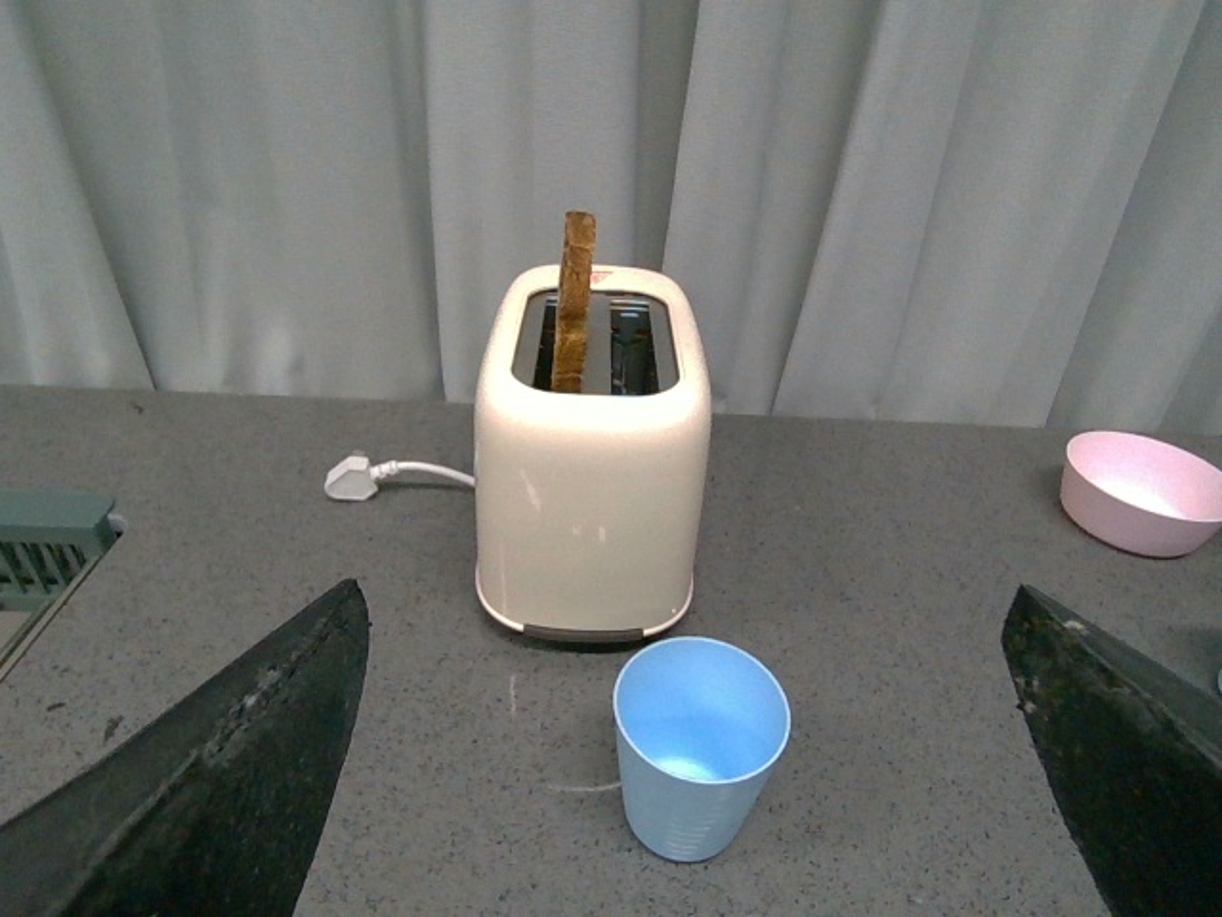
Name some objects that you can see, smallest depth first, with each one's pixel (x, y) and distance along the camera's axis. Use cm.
1. light blue cup: [703, 725], 38.9 cm
2. cream toaster: [589, 503], 40.6 cm
3. grey-green dish rack: [50, 541], 53.9 cm
4. white power plug: [354, 478], 57.7 cm
5. pink bowl: [1140, 495], 63.9 cm

